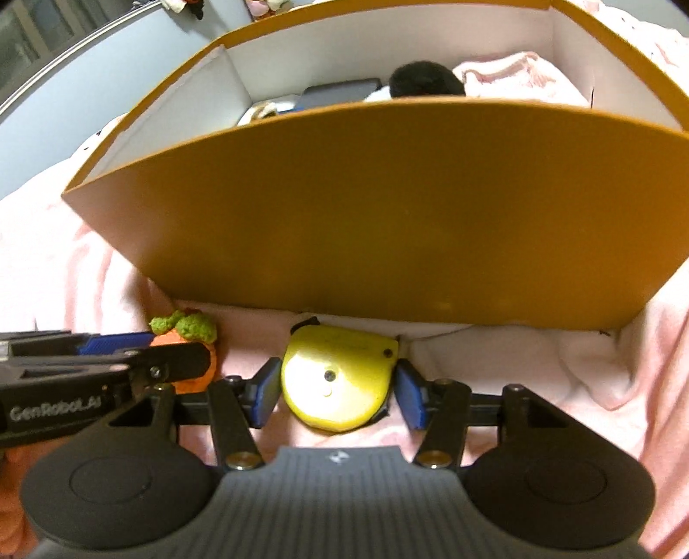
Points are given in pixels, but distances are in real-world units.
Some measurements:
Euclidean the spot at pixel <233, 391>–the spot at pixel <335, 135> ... 8cm
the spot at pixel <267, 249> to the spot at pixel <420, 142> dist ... 8cm
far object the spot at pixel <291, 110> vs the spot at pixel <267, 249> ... The spot at pixel <291, 110>
